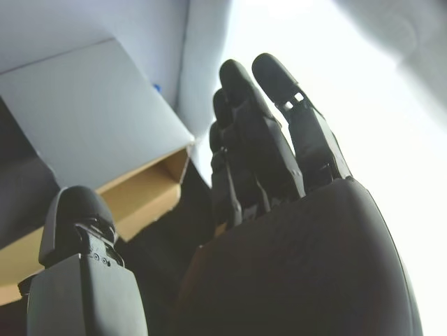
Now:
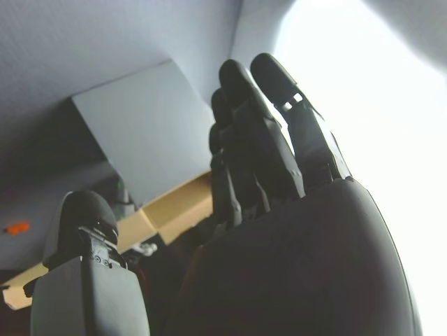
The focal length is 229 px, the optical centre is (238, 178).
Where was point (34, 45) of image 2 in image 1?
out of view
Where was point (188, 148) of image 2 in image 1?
[133, 138]
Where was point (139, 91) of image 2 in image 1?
[75, 73]
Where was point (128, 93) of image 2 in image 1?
[61, 75]
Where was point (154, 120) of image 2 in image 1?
[92, 106]
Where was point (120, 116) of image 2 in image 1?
[51, 102]
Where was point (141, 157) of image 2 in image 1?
[76, 149]
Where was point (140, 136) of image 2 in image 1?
[76, 125]
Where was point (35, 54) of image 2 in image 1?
out of view
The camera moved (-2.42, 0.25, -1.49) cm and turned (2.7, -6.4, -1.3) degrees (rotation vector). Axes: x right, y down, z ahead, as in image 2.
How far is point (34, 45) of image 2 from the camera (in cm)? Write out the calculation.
In image 1: out of view, so can't triangulate
Depth ≈ 20.8 cm
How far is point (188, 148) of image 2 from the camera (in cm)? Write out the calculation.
In image 1: (133, 138)
Lens distortion: small
Corrected for the turn = (133, 138) rotated by (-2.7, 6.4, 1.3) degrees = (164, 149)
Disparity in x = 164 − 188 = -24 px
Pixels from centre = 164 − 238 = -74 px
Depth = (focal length × move right − pixels from centre × move ahead) ÷ disparity = (229 × (-2.42) − (-74) × (-1.49)) ÷ (-24) = (-554.18 − 110.26) ÷ (-24) = -664.44 ÷ (-24) = 27.7 cm
